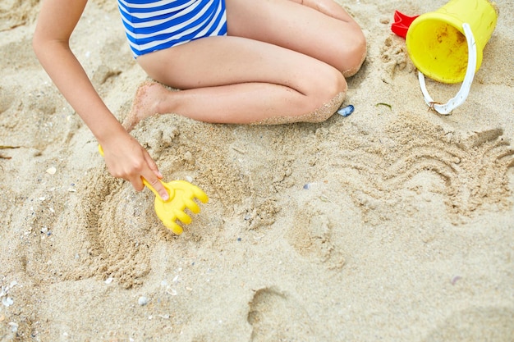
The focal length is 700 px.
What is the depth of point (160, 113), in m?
1.238
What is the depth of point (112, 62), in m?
1.439
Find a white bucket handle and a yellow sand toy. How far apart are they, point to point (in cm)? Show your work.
White bucket handle: pixel (465, 83), depth ≈ 110.7 cm
Yellow sand toy: pixel (176, 202), depth ≈ 108.3 cm
Gap in the image plane ≈ 49.1 cm
Depth gap = 110.7 − 108.3 = 2.4 cm
Total distance = √(gap in the image plane² + depth gap²) = √(49.1² + 2.4²) = 49.2 cm
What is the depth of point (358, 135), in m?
1.181
